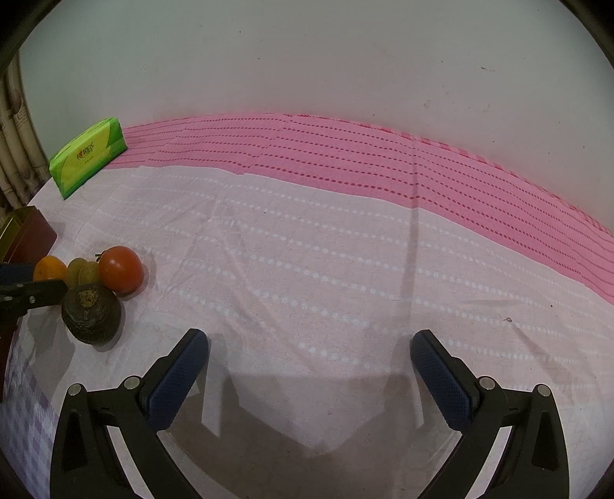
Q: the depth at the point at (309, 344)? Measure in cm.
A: 11.0
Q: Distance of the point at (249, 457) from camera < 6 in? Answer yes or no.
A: yes
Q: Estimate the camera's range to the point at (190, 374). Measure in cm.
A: 8.2
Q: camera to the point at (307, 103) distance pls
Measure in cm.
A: 27.4
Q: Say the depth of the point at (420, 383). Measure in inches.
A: 3.7
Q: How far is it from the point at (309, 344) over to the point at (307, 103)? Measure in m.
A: 0.289
